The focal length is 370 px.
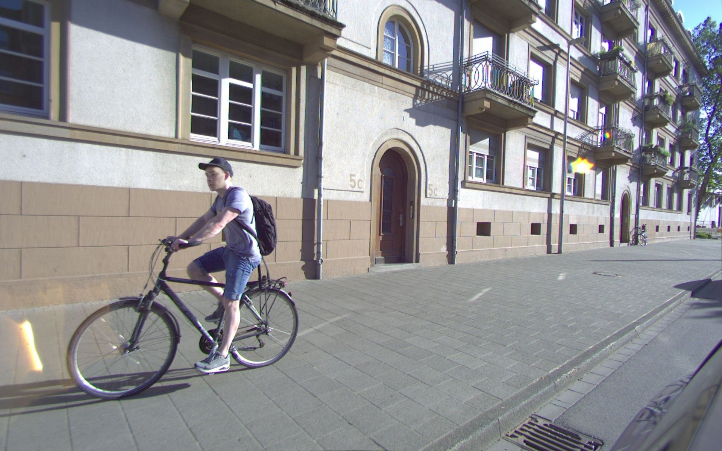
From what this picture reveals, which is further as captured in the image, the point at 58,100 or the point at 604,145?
the point at 604,145

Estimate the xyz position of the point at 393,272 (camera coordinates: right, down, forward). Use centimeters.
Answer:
(86, 113, 853)

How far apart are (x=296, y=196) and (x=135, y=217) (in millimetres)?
2792

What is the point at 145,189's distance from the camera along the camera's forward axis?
5.66 metres

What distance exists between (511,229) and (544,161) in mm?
3655

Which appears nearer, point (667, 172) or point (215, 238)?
point (215, 238)

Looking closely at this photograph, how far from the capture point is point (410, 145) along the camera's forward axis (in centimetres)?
943

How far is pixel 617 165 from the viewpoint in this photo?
1955 centimetres

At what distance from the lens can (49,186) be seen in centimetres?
496

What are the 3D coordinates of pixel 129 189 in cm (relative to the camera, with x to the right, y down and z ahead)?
(-336, -46, 555)

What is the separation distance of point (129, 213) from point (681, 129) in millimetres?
37942

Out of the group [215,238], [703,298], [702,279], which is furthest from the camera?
[702,279]

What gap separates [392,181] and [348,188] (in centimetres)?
173

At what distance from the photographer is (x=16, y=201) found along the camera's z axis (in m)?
4.75

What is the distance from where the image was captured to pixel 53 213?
499 centimetres

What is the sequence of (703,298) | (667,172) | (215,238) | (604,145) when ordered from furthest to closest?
(667,172) > (604,145) > (703,298) > (215,238)

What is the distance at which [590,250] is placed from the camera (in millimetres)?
15651

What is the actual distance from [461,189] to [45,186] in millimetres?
9354

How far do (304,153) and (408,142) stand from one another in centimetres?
308

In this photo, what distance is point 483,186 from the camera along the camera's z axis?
11.5 metres

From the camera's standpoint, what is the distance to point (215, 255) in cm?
328

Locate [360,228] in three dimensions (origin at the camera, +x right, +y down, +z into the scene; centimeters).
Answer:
(9, 16, 842)
